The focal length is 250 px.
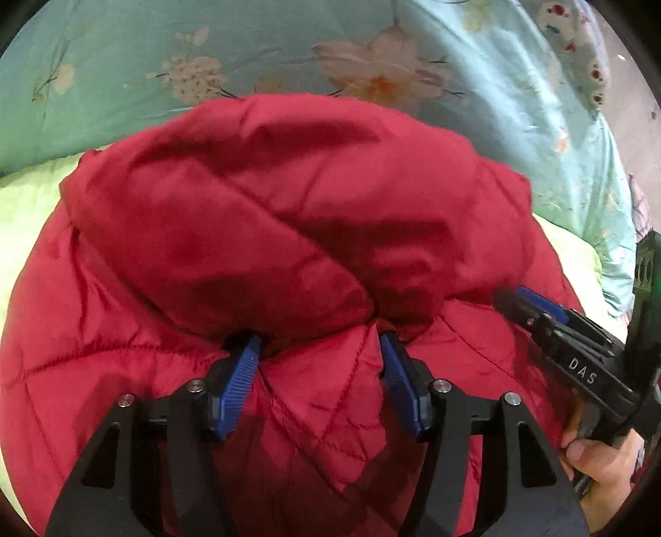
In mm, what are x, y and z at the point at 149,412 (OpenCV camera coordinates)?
(-57, 48, 62)

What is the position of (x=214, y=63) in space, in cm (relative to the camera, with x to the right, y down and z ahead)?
(-8.0, -15.8, 13.5)

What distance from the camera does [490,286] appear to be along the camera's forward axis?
149mm

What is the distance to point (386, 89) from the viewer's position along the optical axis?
0.172m

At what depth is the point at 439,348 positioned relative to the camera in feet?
0.426

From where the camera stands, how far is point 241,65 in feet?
0.467

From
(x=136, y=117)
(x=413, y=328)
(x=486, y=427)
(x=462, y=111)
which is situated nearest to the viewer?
(x=486, y=427)

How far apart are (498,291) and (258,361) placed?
0.166 m

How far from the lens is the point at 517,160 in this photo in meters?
0.230

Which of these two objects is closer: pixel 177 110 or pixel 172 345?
pixel 172 345

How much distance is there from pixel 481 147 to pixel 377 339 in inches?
9.97

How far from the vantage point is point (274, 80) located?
6.29 inches

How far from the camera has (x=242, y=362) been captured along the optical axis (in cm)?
9.1

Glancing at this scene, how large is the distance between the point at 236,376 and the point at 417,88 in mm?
241

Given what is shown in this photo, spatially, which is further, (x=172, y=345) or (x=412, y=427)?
(x=172, y=345)

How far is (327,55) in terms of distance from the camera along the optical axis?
5.68 inches

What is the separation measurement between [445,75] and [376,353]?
222 mm

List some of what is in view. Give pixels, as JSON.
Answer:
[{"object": "red quilted jacket", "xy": [255, 214]}, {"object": "pale blue floral quilt", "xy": [198, 62]}, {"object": "lime sheet", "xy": [24, 202]}]
